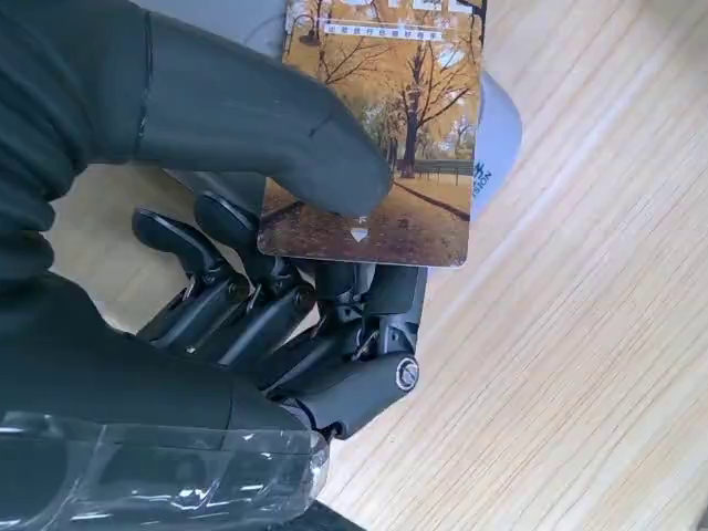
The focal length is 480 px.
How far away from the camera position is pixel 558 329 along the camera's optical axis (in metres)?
0.19

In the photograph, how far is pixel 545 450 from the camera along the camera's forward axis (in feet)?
0.66

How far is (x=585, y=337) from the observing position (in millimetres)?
194

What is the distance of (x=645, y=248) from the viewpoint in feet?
0.63

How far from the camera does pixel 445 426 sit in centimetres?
19.0

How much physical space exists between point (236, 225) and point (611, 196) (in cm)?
14.4

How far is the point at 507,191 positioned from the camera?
0.579 ft

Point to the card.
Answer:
[398,133]

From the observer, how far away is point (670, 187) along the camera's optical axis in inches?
7.41

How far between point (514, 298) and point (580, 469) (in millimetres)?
88

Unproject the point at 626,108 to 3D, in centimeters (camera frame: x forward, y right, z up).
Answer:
(18.0, 10.6, 6.1)

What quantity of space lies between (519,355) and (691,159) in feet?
0.35

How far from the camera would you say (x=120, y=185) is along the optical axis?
0.17 meters

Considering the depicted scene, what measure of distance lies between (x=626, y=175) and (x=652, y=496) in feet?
0.49

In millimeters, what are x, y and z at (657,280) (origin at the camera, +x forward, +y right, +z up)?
(195, 129, -6)
